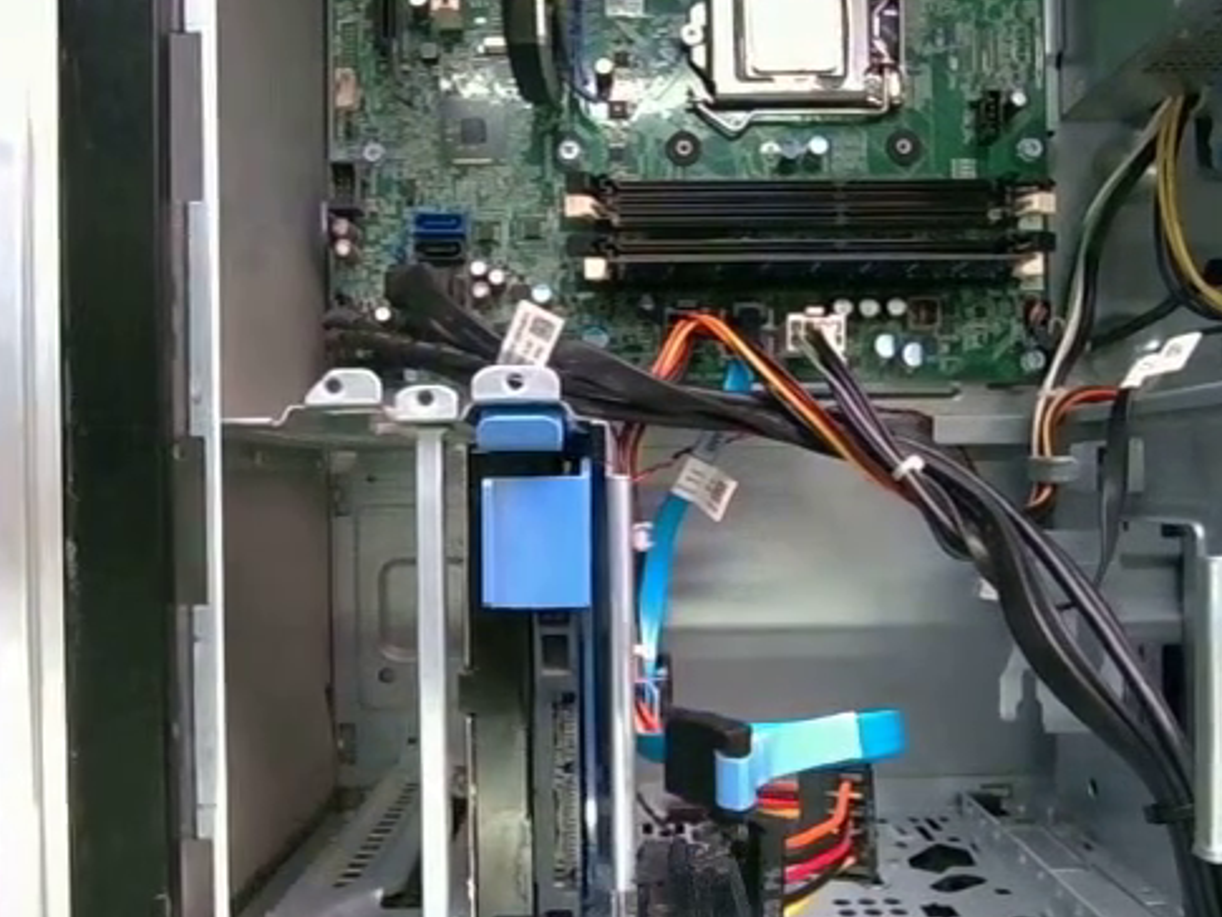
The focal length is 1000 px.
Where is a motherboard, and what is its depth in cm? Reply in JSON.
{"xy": [631, 102], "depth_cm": 33.7}
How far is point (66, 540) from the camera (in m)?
0.18
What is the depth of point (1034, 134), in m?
0.34
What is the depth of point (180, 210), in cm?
18.5
